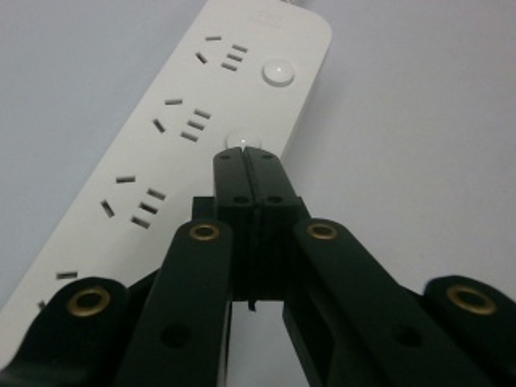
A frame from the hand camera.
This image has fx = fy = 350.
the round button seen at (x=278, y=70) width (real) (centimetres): 1.5
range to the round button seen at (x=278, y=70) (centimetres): 16.8
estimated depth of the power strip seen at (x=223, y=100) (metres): 0.163
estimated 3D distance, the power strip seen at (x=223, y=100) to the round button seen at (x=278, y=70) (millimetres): 31
